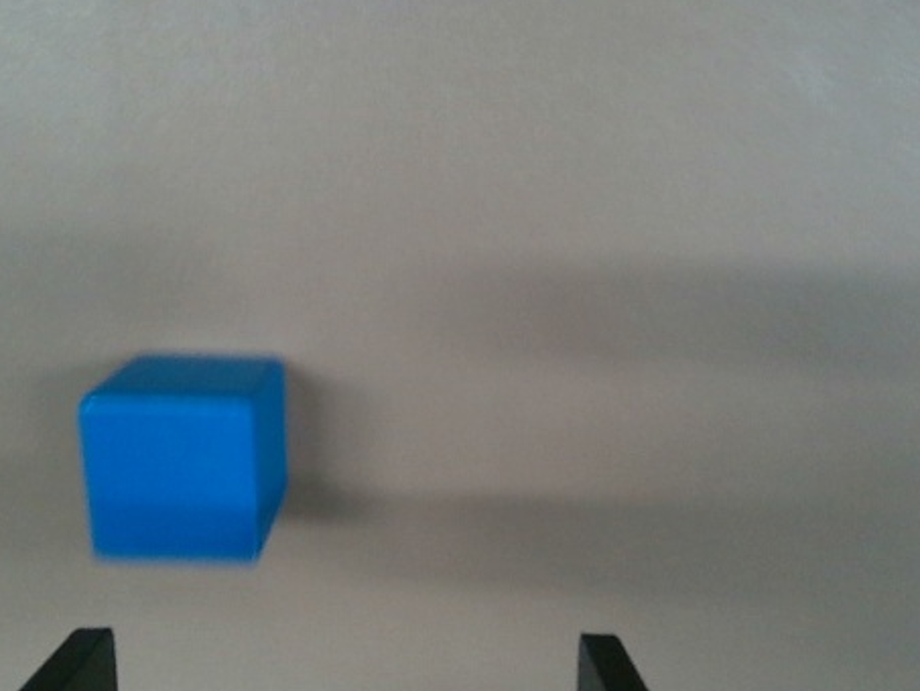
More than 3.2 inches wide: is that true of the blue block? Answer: no
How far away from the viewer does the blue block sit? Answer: 8.7 inches
